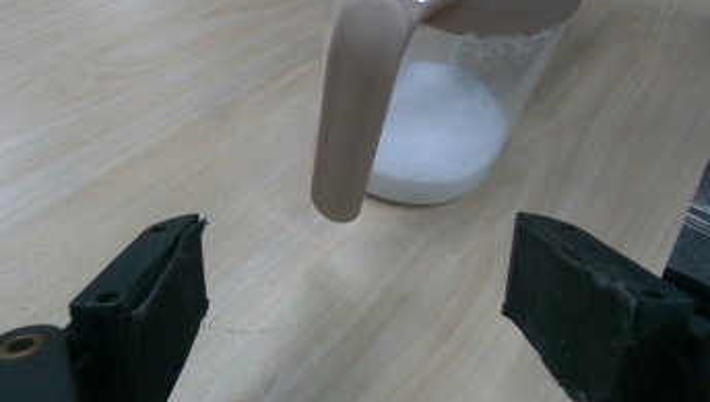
Q1. I need to know which of the spot at column 267, row 48 and the spot at column 415, row 3 is farther from the camera. Use a full sentence.
A1. In terms of distance to the camera, between the spot at column 267, row 48 and the spot at column 415, row 3 the larger belongs to the spot at column 267, row 48.

Q2. From the spot at column 589, row 339, how far is the spot at column 267, row 48? Use a full sentence.
A2. The spot at column 589, row 339 and the spot at column 267, row 48 sit about 22.0 centimetres from each other.

Q3. How far is the spot at column 343, row 112 from where the picture was taken? Use a full sentence.
A3. The z-distance from the camera to the spot at column 343, row 112 is 11.5 centimetres.

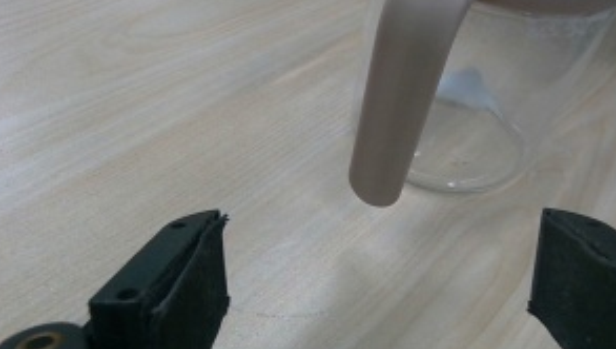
Q4. I need to know which of the spot at column 558, row 15 and the spot at column 259, row 51 is farther from the camera. Use a full sentence.
A4. In terms of distance to the camera, between the spot at column 558, row 15 and the spot at column 259, row 51 the larger belongs to the spot at column 259, row 51.

Q5. From the spot at column 558, row 15, how far is the spot at column 226, row 230? Use a full sentence.
A5. The spot at column 558, row 15 and the spot at column 226, row 230 sit about 12.0 centimetres from each other.

Q6. How far is the spot at column 453, row 270 from where the picture was taken? Use a full sentence.
A6. The z-distance from the camera to the spot at column 453, row 270 is 15.3 centimetres.

